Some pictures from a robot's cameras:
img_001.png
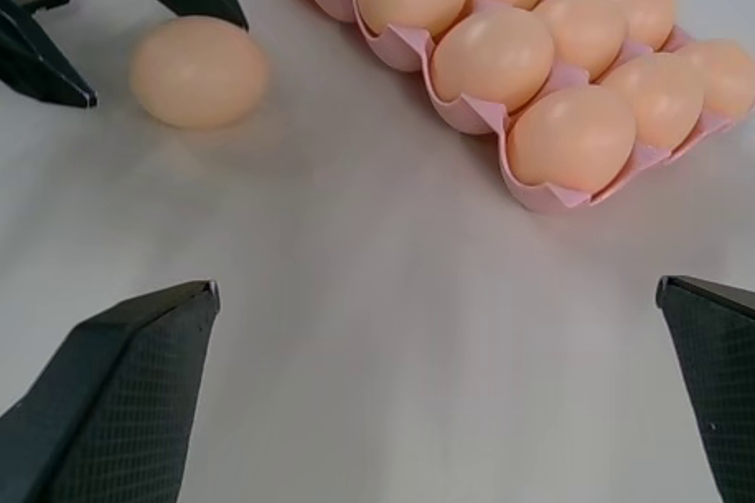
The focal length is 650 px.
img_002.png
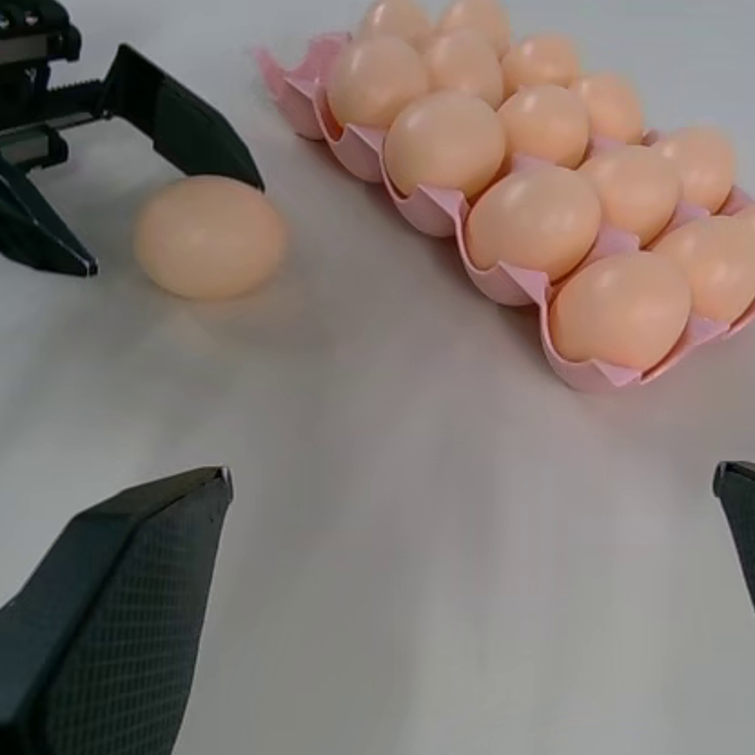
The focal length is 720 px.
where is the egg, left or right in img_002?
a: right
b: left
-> b: left
